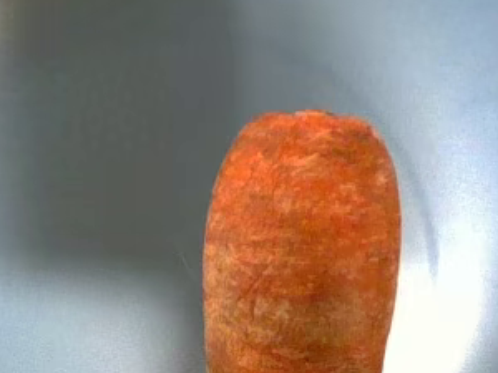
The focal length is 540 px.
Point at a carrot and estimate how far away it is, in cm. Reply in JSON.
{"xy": [302, 226], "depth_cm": 6.9}
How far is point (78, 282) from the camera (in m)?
0.139
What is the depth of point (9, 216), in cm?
13.6
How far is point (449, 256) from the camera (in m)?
0.132
